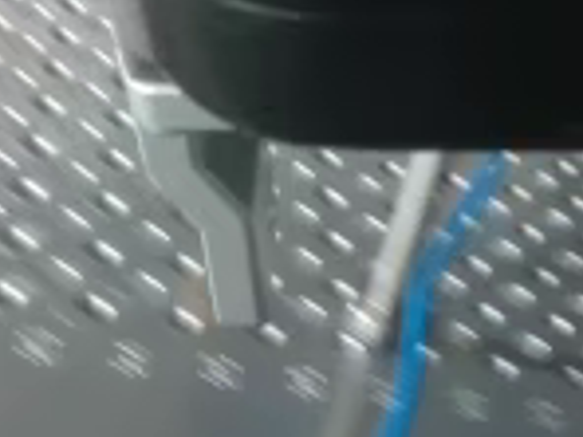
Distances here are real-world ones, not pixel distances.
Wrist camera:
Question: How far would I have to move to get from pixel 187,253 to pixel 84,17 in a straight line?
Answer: 12cm.

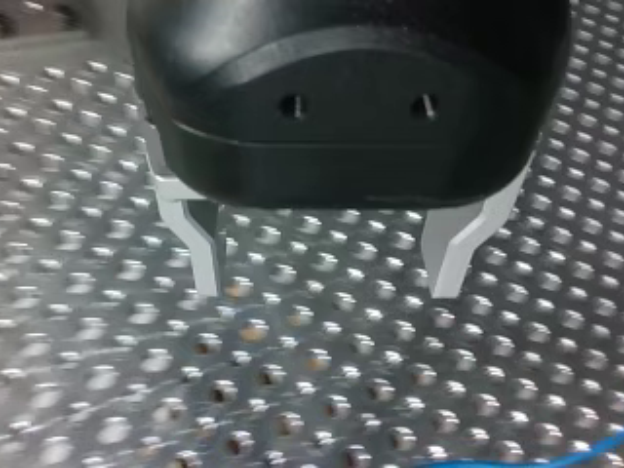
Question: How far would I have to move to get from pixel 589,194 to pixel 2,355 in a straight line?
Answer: 28cm.

